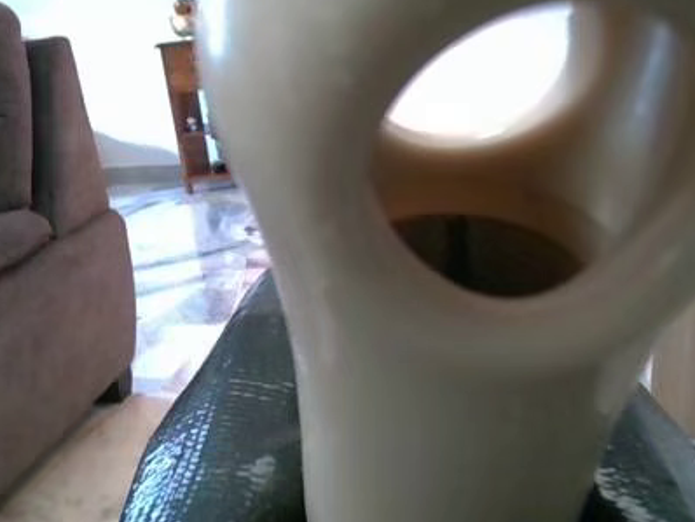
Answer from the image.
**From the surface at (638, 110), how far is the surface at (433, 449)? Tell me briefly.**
3 cm or so.

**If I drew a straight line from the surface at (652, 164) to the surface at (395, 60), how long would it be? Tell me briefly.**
Roughly 3 cm in a straight line.

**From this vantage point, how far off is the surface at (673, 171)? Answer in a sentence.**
It's about 6 cm away.

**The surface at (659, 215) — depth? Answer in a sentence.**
It's about 6 cm away.

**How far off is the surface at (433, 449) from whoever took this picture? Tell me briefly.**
Around 6 cm.

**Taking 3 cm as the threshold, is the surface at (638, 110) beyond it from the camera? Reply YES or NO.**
YES

